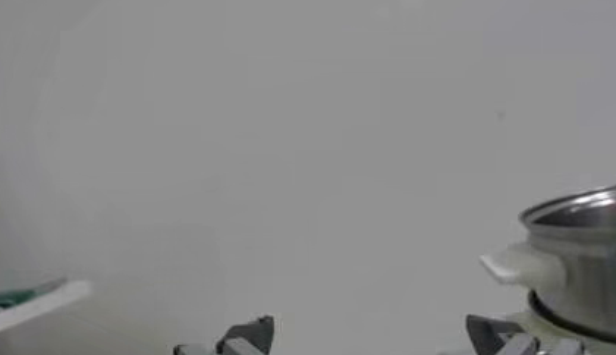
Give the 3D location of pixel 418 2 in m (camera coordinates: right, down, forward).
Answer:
(0.152, -0.237, 0.661)

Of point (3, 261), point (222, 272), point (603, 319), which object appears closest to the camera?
point (603, 319)

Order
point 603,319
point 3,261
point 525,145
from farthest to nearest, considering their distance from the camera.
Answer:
1. point 3,261
2. point 525,145
3. point 603,319

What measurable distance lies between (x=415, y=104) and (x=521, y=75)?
0.147 m

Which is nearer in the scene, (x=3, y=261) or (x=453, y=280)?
(x=453, y=280)

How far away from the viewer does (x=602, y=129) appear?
62.3cm

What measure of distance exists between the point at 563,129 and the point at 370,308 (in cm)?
36.3

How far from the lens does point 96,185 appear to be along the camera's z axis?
737mm

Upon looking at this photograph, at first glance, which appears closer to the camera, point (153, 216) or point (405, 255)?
point (405, 255)

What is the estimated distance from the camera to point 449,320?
2.160ft

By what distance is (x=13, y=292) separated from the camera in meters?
0.552

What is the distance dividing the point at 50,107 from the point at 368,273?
20.78 inches

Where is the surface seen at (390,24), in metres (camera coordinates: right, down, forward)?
(0.115, -0.209, 0.668)

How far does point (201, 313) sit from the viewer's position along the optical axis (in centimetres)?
71.2

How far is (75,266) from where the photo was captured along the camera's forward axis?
0.742 metres

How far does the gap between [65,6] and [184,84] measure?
8.34 inches

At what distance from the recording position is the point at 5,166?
760 millimetres

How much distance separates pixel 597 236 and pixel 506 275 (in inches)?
2.81

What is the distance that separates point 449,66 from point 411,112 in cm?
8.0

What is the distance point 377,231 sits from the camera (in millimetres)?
673

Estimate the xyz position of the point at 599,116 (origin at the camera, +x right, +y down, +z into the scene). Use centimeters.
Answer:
(39.2, -8.3, 62.3)

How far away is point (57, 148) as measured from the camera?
746mm

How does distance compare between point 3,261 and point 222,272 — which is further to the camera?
point 3,261
